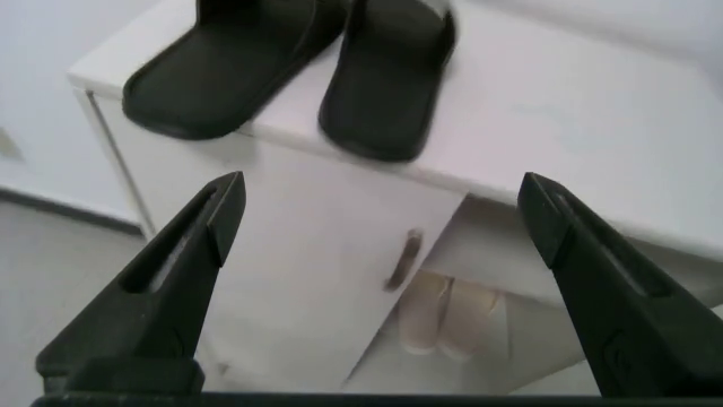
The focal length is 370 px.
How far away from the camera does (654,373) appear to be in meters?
0.07

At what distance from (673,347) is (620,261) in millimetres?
23

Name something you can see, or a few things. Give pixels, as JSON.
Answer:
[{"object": "pale slippers", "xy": [446, 317]}, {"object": "slim handle", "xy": [401, 260]}]

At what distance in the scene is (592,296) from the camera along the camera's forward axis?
86mm

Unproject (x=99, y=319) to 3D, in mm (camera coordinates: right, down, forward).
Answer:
(-47, 21, 67)

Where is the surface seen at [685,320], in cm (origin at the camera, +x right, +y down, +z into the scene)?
(6.2, 2.2, 6.9)

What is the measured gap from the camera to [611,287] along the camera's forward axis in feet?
0.26

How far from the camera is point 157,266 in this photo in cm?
8.1

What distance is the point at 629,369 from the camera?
0.243 feet

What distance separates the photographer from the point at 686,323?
0.07 meters

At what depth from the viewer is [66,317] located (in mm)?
719

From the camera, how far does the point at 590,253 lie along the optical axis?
88 millimetres
